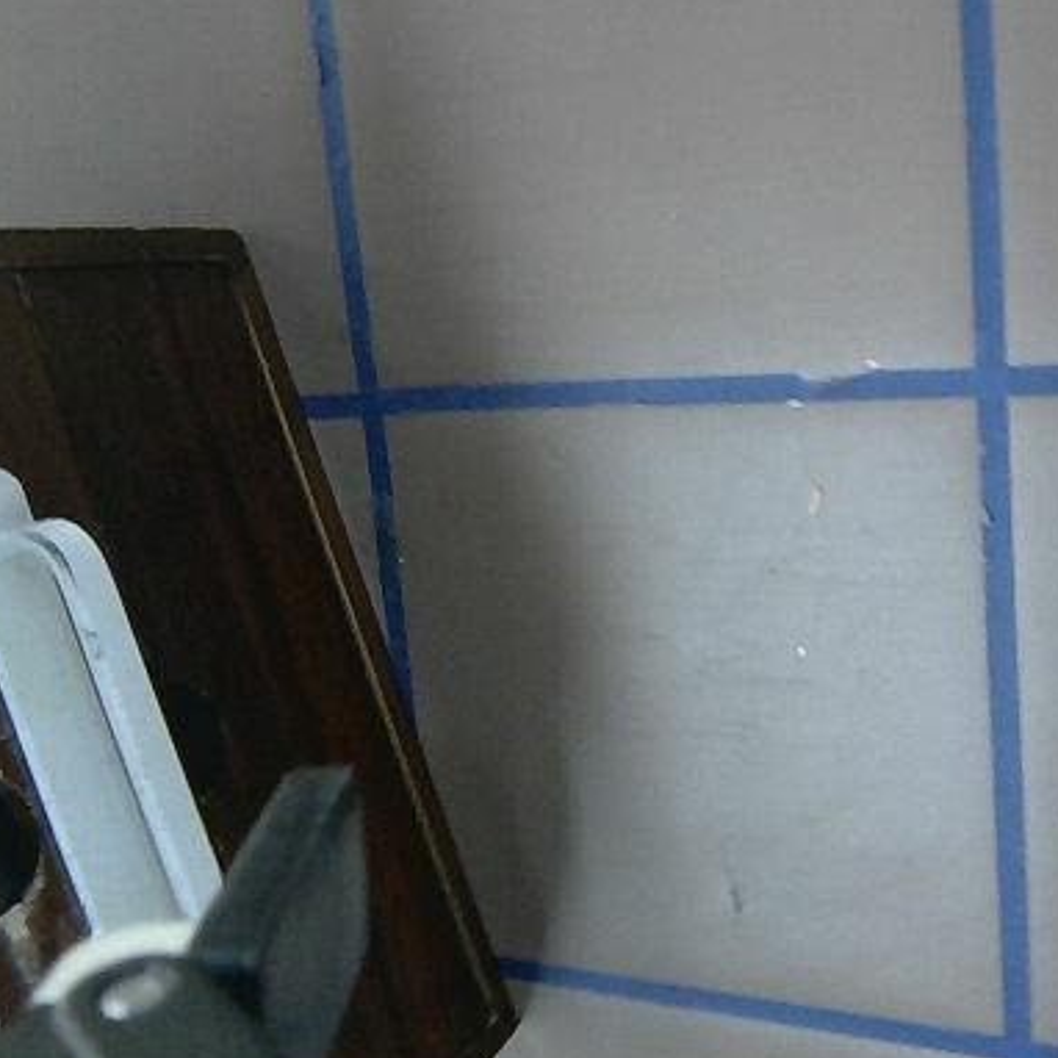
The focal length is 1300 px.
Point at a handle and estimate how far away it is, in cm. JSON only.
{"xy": [37, 583], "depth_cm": 37.0}
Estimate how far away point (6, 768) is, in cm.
36.0
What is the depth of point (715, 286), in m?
0.439
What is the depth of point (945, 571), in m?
0.427
